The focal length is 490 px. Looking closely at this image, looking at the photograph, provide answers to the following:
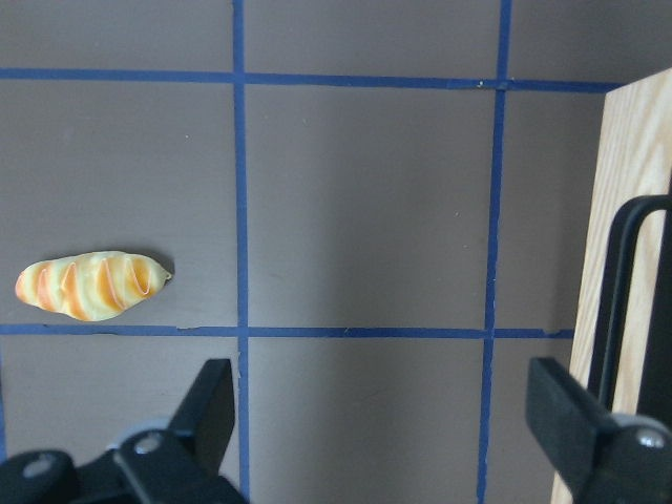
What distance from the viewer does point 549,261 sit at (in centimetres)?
46.8

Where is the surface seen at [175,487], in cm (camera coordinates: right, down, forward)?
(-2.8, 4.0, 8.1)

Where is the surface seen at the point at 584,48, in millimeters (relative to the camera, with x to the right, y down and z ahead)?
(218, -184, 446)

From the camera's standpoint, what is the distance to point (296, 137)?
0.450 m

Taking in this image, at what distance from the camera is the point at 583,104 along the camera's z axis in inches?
17.77

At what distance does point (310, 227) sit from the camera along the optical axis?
1.507 ft

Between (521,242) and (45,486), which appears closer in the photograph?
(45,486)

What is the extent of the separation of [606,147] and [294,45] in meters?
0.272

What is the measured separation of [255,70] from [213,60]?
3.9 cm

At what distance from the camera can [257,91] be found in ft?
1.457

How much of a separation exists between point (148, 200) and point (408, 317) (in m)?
0.267

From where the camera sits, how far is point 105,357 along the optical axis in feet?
1.540

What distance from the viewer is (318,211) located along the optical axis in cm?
45.8

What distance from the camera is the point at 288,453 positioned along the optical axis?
48.5cm

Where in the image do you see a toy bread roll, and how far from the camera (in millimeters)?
(92, 287), 422 millimeters

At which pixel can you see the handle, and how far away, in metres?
(620, 305), 0.236 metres

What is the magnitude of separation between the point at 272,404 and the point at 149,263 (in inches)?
7.02

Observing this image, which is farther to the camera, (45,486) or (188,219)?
(188,219)
